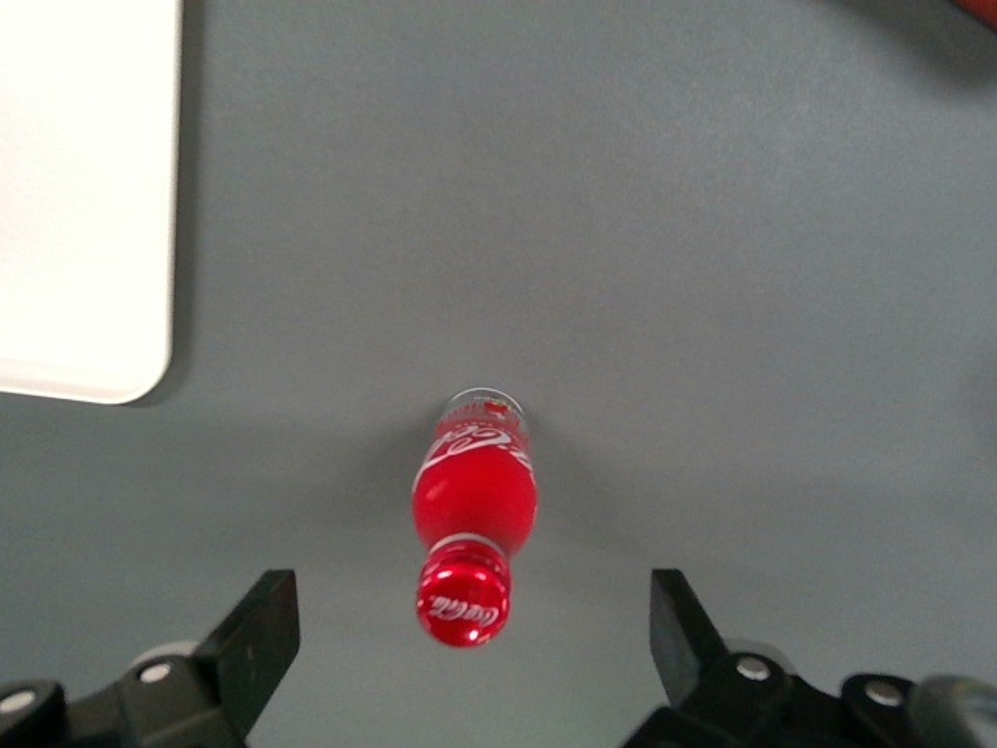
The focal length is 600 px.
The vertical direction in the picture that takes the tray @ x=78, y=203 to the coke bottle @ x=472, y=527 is down.
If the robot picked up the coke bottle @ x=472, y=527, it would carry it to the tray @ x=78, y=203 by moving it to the left in the frame.
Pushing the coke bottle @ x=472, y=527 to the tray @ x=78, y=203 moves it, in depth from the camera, farther
